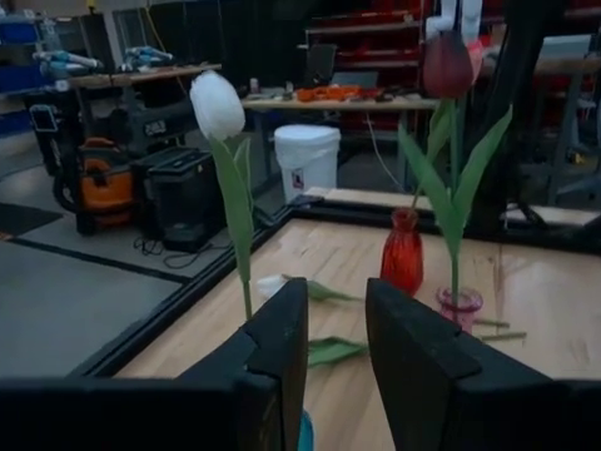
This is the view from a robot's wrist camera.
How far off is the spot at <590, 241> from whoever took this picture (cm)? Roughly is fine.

63 cm

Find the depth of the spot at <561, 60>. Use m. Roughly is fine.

2.19 m

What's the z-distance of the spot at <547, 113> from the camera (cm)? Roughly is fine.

296 cm

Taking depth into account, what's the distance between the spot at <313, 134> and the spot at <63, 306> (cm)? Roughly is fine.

173 cm

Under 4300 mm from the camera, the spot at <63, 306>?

yep

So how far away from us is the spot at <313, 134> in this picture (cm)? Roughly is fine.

260 cm

